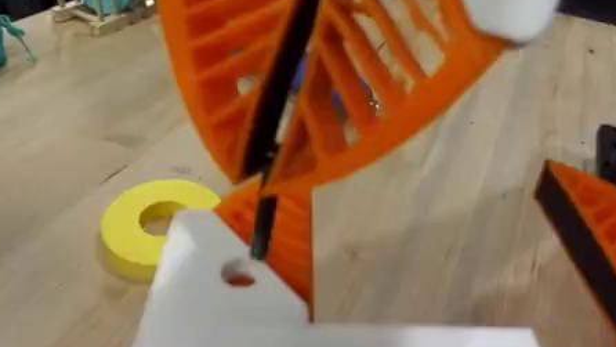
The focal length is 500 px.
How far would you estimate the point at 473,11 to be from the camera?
10.0 cm

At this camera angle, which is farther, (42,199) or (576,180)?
(42,199)

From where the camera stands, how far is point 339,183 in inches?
17.40

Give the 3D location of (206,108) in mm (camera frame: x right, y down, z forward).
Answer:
(-27, -18, 135)

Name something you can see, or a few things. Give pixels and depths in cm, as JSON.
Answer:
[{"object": "bare white plastic holder", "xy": [213, 296], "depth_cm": 11.4}]

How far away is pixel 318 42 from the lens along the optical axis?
117 mm

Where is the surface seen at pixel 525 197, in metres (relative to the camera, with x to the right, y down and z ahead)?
(0.193, 0.021, 0.449)

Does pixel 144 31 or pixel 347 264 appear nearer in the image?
pixel 347 264

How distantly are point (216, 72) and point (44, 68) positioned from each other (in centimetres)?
51.4

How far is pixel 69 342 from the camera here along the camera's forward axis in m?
0.306

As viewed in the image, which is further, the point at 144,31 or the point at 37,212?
the point at 144,31

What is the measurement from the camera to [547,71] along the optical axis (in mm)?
654

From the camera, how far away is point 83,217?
0.385 meters

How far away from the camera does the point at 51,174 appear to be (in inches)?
16.55

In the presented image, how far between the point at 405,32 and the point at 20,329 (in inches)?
23.17

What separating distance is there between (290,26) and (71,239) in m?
0.308

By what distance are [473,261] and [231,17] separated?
0.312 metres

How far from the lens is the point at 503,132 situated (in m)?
0.530
